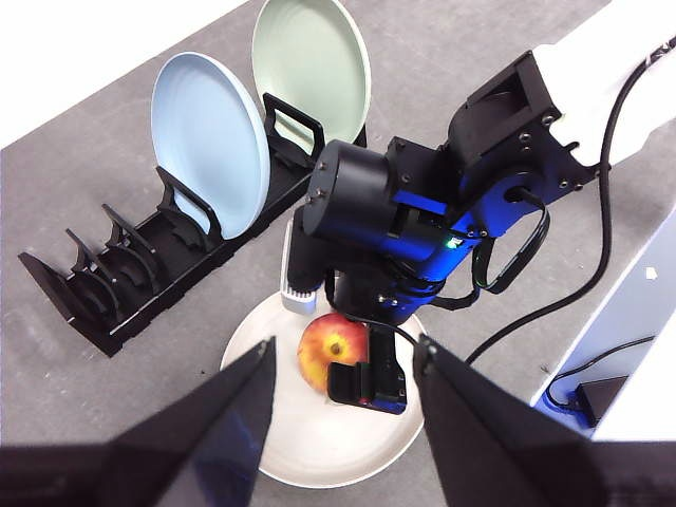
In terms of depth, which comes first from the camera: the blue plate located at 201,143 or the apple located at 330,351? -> The apple.
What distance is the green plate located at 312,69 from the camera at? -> 589 mm.
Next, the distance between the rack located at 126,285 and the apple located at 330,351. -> 259 mm.
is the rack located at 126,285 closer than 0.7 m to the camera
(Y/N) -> Y.
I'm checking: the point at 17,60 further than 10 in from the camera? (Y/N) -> Y.
